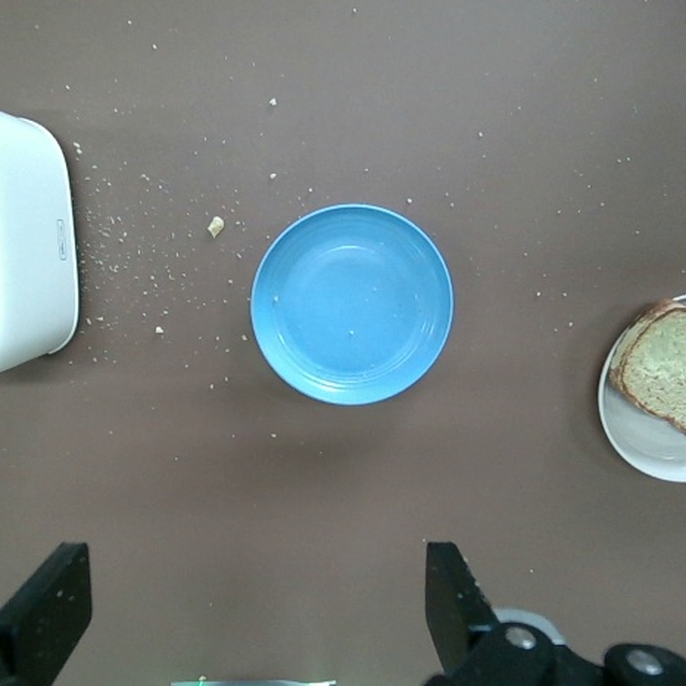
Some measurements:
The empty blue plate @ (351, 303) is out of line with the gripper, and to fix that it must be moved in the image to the left.
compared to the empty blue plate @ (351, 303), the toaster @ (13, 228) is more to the left in this shot.
